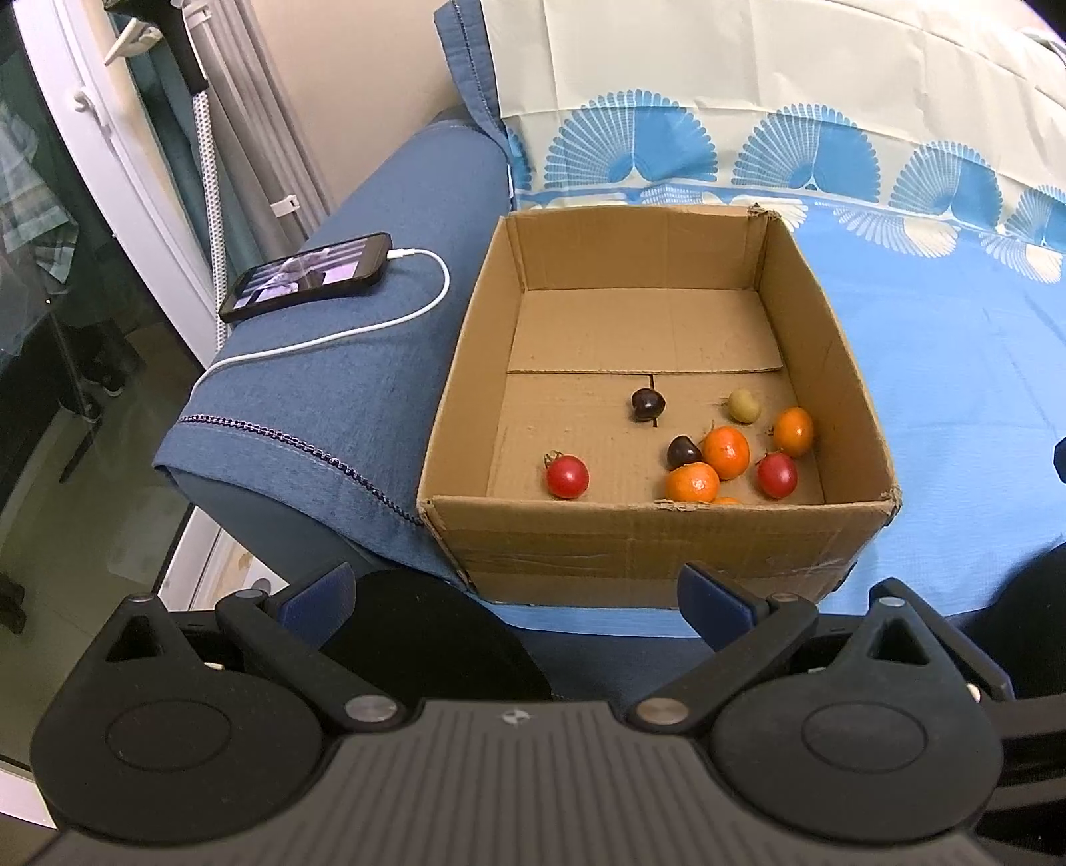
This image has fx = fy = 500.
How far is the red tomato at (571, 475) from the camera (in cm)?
37.2
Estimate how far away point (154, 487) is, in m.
0.968
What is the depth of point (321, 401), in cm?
31.5
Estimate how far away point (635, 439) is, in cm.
40.0
